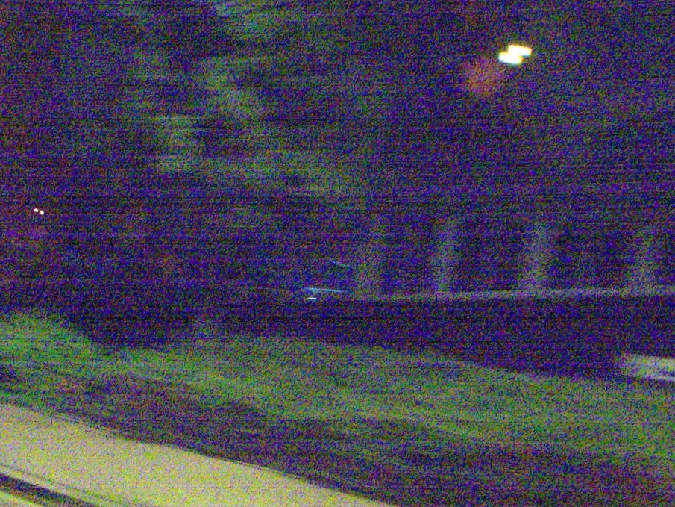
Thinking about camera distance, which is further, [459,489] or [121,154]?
[121,154]

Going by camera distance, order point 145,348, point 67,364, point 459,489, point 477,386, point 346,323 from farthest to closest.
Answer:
point 346,323 > point 145,348 > point 67,364 > point 477,386 > point 459,489

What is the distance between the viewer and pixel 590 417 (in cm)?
815

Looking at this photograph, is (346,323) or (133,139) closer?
(133,139)

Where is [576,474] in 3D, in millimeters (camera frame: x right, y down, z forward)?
(2327, 2102, 7462)

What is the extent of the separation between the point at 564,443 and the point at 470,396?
56.8 inches

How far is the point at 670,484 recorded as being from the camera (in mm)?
7259

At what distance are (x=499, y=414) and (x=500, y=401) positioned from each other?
0.39 metres

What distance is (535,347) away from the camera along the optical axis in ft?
65.0

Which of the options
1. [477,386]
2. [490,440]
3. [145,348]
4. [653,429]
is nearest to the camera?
[490,440]

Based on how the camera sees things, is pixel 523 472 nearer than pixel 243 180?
Yes

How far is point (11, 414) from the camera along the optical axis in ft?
27.8

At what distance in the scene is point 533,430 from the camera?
7.87 meters

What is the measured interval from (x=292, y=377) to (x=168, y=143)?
3380 mm

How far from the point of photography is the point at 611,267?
28.9 meters

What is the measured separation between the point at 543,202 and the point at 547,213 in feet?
0.94

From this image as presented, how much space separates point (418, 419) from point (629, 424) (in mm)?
2219

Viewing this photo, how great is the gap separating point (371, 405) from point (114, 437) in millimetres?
3051

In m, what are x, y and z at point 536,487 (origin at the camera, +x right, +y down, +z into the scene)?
(1.97, 2.26, 7.51)

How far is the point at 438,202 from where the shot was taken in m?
21.7

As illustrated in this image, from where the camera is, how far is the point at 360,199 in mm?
10877

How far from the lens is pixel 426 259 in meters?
26.7

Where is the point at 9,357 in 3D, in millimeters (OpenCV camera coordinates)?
(-4644, 1396, 9849)
